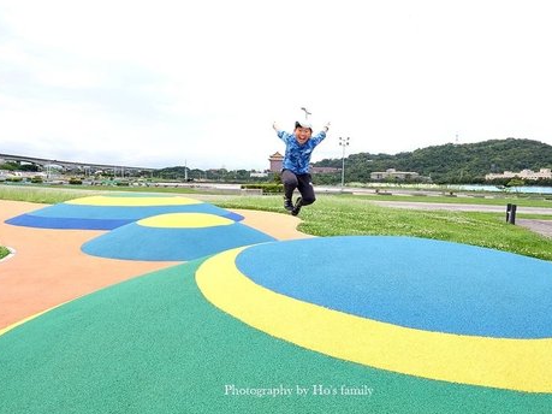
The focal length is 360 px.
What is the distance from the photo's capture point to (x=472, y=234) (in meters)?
18.2

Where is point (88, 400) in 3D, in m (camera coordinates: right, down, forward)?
(-1.79, 1.85, 3.46)

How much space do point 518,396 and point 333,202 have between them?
103ft

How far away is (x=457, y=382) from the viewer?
3.25 m

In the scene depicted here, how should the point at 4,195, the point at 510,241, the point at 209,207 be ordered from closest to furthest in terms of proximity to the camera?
the point at 510,241 → the point at 209,207 → the point at 4,195

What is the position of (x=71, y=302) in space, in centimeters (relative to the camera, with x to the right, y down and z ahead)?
(-382, 180, 683)

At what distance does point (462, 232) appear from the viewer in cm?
1853

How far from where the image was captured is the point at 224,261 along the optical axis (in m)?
7.55

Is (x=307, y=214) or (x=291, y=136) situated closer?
(x=291, y=136)

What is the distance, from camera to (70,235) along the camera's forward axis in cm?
1660

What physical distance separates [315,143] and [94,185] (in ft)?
209

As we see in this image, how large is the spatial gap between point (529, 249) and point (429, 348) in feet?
46.2

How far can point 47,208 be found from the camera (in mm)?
21322

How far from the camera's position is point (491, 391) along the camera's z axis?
3.11 metres

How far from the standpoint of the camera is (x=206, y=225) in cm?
1572

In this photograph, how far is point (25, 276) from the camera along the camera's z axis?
10215 millimetres

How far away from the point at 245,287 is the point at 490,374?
357 centimetres

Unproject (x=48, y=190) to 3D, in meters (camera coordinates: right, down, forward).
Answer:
(-24.47, -1.72, 39.70)

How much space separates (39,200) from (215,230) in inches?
884

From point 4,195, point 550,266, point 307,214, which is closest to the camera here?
point 550,266

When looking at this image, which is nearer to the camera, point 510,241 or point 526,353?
point 526,353

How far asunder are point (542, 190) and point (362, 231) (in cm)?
7702

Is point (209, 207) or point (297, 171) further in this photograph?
point (209, 207)
